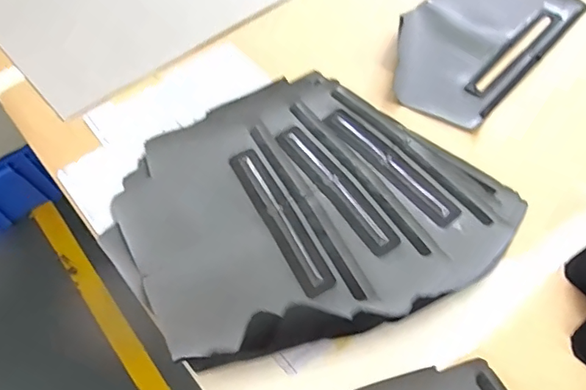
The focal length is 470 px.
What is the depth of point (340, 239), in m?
0.422
